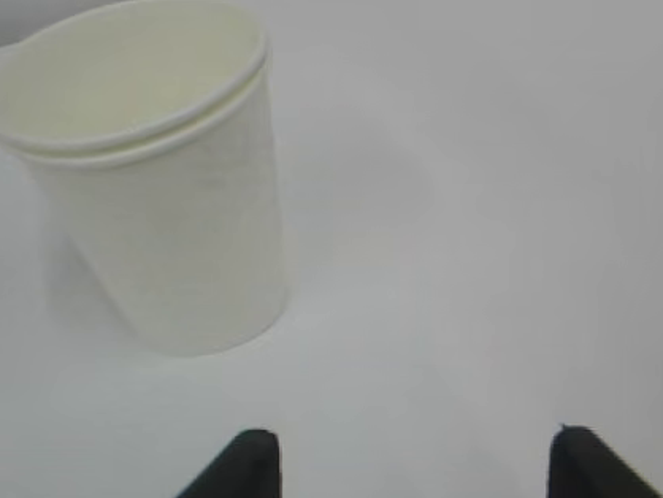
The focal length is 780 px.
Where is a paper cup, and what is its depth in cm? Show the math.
Position in the image: (134, 105)
Edges: (121, 4), (148, 342)
Apparent size = sqrt((148 - 121)^2 + (342 - 4)^2) = 339 px
Real size: about 9.5 cm
Distance = focal length * real size / apparent size = 780 * 9.5 / 339 = 21.9 cm
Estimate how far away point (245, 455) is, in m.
0.104
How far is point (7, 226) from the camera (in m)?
0.285
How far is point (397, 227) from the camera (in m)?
0.270
